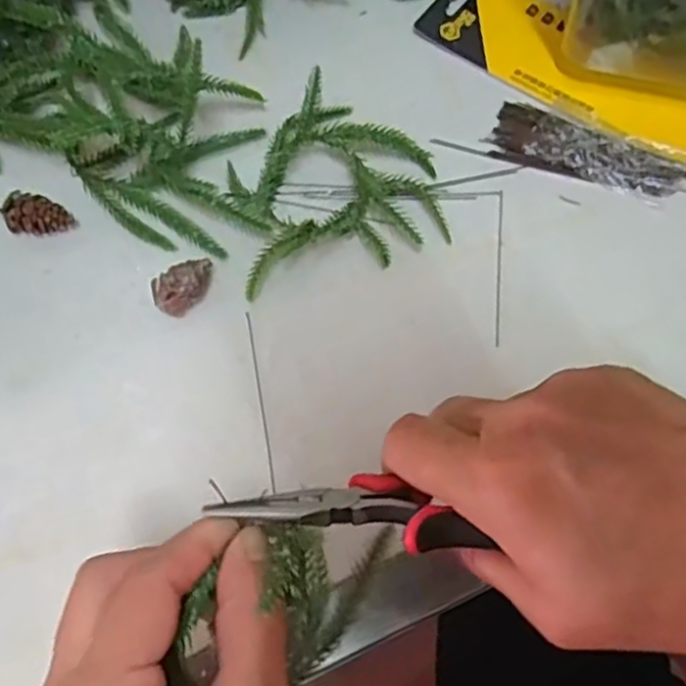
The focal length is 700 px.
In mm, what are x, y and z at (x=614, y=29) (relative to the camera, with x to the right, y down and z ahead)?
(158, -182, 408)

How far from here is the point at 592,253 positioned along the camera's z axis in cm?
39.8

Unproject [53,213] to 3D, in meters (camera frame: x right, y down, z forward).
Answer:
(-0.157, -0.070, 0.381)

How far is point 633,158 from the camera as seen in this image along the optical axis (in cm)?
41.4

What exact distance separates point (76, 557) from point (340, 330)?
0.17 metres

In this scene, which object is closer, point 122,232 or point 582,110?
point 122,232

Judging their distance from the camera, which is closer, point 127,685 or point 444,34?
point 127,685

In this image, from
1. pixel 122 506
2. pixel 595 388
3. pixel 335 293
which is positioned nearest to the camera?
pixel 595 388

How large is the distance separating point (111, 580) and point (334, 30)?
37.4 centimetres

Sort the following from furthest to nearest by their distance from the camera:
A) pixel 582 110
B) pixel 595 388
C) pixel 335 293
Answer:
pixel 582 110, pixel 335 293, pixel 595 388

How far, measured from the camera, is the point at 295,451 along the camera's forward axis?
1.127ft

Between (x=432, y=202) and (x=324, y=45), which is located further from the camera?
(x=324, y=45)

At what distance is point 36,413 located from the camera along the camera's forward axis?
0.35m

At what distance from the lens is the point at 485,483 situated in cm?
20.0

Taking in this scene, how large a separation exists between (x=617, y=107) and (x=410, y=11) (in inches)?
5.84

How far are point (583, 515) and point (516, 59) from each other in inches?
13.84

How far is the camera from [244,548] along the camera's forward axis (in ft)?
0.75

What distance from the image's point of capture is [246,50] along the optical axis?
453 millimetres

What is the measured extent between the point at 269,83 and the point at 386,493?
11.98 inches

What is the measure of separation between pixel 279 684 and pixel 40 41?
387 mm

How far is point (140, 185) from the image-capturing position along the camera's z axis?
404mm

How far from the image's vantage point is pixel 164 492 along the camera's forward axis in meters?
0.34

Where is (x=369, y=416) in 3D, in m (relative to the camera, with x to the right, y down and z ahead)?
(0.013, 0.036, 0.350)
